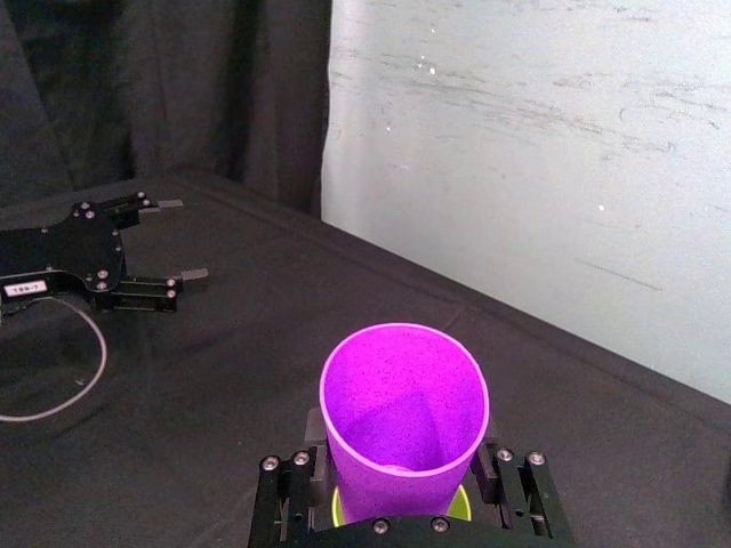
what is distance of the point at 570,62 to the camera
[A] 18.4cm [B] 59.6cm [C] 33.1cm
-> [B]
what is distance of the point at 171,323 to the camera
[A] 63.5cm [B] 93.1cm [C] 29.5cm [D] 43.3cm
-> [D]
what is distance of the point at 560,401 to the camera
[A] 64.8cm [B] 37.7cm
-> [B]
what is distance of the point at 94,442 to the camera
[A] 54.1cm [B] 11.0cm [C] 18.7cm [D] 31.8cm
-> [D]
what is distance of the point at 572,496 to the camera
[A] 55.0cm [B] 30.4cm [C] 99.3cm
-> [B]
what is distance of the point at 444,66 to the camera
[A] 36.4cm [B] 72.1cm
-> [B]
